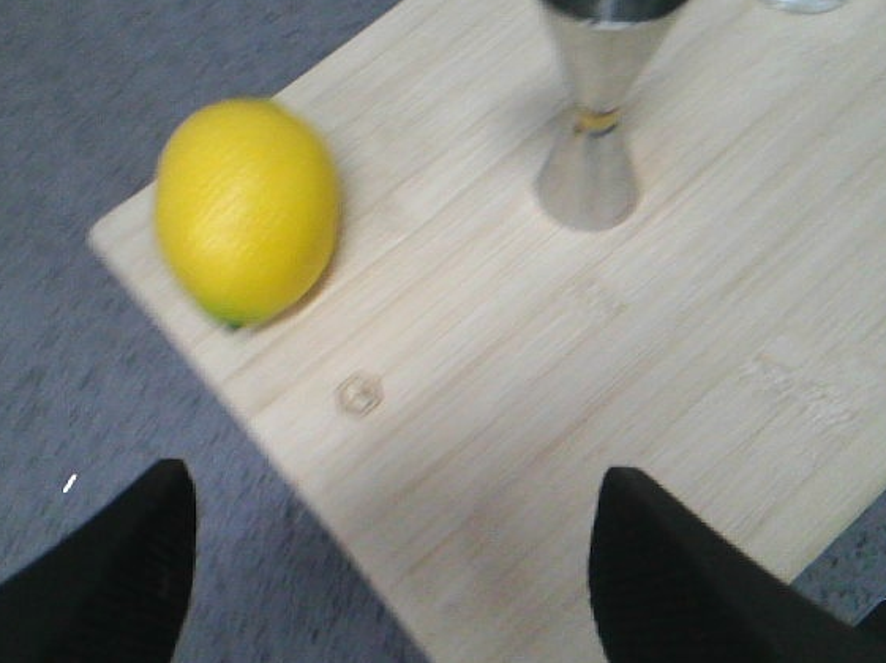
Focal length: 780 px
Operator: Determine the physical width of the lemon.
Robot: 0.063 metres.
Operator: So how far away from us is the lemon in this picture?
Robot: 0.258 metres.
